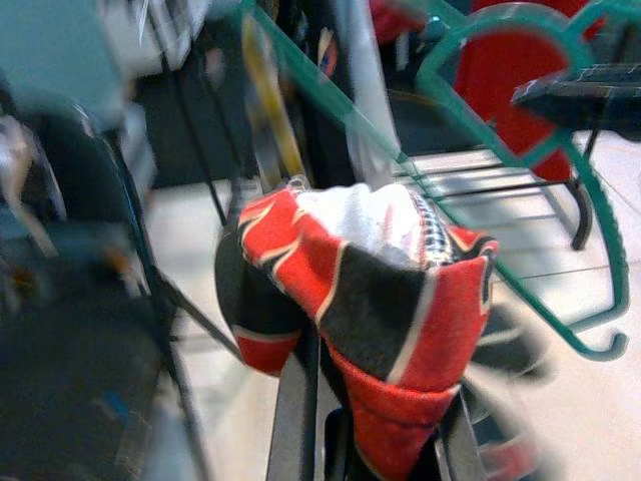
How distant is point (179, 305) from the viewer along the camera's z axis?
2.638 feet

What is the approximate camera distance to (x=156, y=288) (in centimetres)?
74.7

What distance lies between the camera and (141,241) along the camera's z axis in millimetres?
722

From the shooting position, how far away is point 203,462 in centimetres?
81.8

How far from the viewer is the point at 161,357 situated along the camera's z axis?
764 mm

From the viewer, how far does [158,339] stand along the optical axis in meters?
0.771

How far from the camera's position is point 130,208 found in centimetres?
69.8
